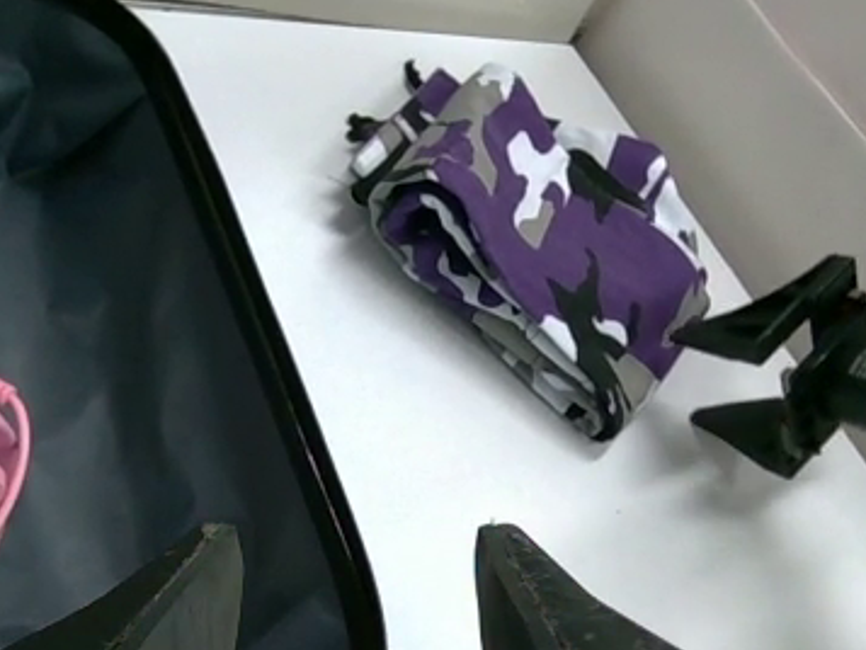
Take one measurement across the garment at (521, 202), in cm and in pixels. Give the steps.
True span ≈ 26.3 cm
Edge pixels: (410, 99), (670, 340)
Span in the image = √((670 - 410)² + (340 - 99)²) = 355 px
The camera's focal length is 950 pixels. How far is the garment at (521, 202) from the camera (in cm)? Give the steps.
Distance from the camera = focal length · true span / span in the image = 950 · 26.3 / 355 = 70.4 cm
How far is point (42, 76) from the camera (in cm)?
49.4
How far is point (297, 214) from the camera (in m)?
0.637
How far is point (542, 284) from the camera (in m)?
0.630
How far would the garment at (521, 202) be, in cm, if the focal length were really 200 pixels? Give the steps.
Distance from the camera = focal length · true span / span in the image = 200 · 26.3 / 355 = 14.8 cm
